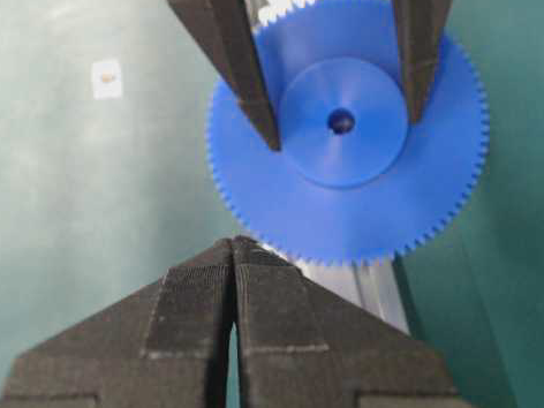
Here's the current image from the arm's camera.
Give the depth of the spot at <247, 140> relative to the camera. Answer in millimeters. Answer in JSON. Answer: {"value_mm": 271}
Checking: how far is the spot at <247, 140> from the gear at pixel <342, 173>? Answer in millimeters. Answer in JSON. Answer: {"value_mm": 39}
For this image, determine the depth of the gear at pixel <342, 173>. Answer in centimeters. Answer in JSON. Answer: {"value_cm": 25.3}
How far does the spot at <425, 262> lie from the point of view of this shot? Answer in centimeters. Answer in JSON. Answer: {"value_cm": 38.5}
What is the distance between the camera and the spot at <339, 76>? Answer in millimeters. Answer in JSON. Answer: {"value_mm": 256}
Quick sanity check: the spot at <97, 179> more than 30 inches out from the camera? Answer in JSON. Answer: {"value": false}
